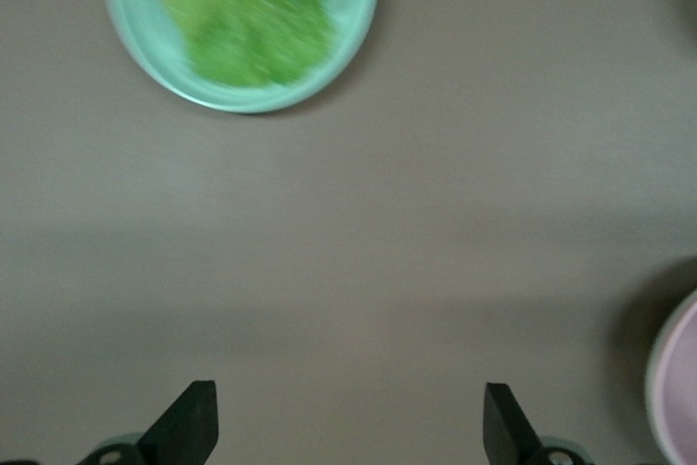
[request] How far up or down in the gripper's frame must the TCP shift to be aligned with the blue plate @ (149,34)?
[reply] Go 8.0 in up.
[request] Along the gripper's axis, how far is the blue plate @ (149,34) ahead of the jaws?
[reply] 8.0 in.
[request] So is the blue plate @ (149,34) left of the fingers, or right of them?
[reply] Easy: left.
